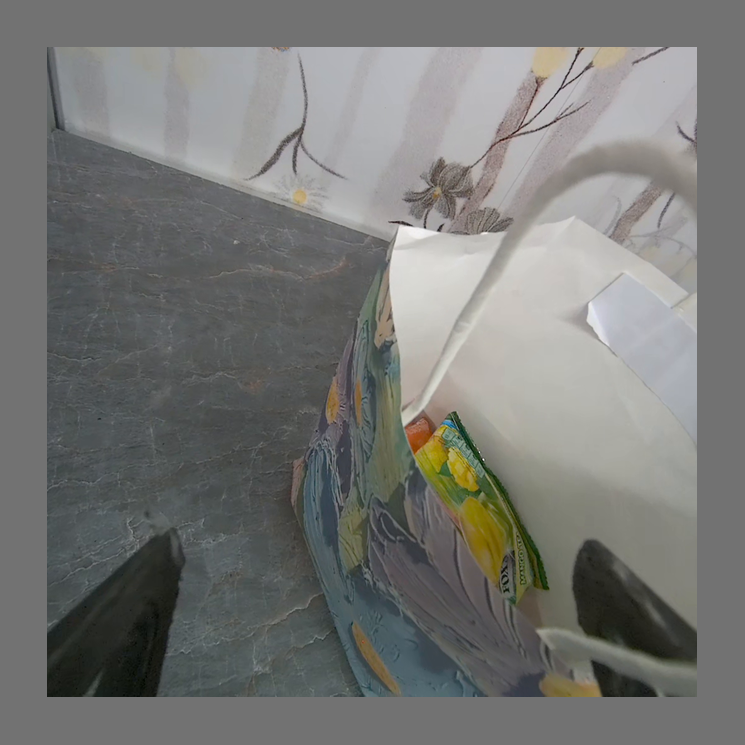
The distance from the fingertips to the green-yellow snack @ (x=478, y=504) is 23 cm.
